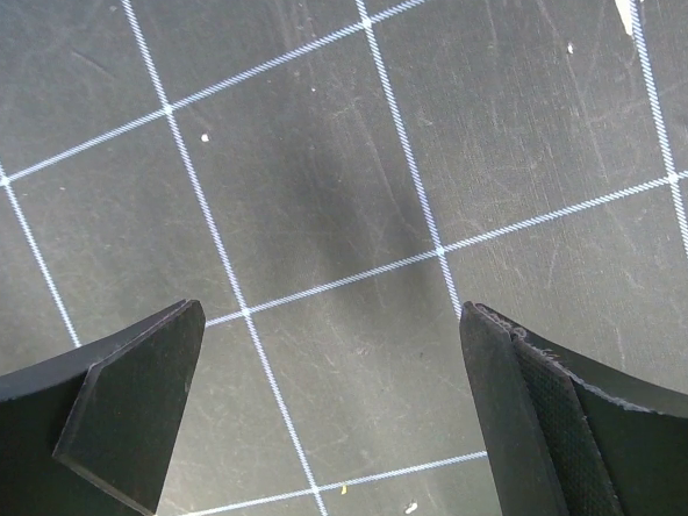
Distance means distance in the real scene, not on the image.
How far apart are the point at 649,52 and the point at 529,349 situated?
0.534 feet

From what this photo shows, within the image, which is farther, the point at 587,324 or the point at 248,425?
the point at 248,425

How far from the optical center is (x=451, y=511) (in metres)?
0.24

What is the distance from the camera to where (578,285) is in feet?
0.70

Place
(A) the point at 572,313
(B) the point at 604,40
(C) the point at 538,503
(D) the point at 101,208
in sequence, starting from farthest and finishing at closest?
(D) the point at 101,208 → (A) the point at 572,313 → (B) the point at 604,40 → (C) the point at 538,503

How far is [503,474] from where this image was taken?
0.370 feet

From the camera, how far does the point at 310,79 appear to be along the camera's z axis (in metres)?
0.21

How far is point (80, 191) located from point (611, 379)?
0.824ft

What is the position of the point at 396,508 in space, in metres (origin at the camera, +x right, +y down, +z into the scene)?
(0.029, 0.138, 0.249)

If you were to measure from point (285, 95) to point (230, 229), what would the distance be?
7.1 centimetres

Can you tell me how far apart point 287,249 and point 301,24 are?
0.10 meters

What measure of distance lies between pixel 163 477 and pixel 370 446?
5.76 inches

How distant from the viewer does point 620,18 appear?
0.19m

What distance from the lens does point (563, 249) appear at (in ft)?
0.69

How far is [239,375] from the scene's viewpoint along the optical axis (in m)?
0.25

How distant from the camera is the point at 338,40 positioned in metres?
0.21

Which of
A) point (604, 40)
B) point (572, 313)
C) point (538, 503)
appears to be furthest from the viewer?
point (572, 313)

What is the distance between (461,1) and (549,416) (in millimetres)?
178

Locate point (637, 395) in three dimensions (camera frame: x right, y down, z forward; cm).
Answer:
(4.8, 2.2, 7.4)

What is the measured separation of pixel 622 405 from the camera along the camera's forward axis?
0.07m

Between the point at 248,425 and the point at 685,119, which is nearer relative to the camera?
the point at 685,119

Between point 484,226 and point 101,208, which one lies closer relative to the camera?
point 484,226

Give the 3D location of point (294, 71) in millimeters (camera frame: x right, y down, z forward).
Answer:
(-23, -87, 212)
